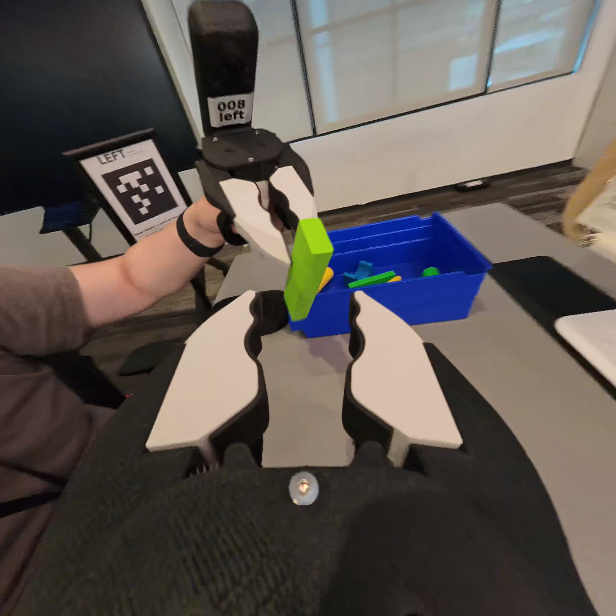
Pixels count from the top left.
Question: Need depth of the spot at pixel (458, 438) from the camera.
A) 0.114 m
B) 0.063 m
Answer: B) 0.063 m

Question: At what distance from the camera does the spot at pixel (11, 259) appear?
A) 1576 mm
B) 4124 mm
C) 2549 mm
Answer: C) 2549 mm

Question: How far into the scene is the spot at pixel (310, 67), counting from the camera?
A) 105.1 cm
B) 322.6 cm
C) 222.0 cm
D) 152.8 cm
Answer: C) 222.0 cm

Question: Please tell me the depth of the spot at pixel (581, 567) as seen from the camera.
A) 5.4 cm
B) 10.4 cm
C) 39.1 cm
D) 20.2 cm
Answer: D) 20.2 cm

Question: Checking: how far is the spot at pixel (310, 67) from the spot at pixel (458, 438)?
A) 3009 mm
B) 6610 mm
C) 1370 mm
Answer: A) 3009 mm

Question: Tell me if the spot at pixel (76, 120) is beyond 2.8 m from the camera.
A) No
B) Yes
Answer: A) No

